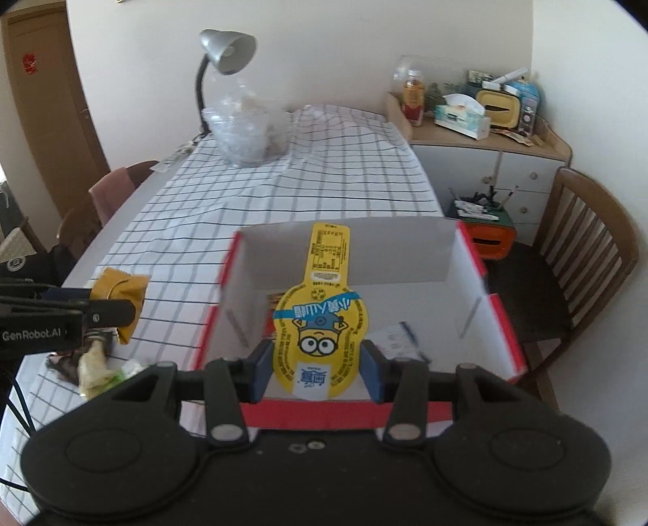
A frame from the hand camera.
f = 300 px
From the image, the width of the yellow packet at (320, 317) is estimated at 5 centimetres.
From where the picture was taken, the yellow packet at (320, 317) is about 16 centimetres away.
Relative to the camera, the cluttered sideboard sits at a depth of 78 centimetres.
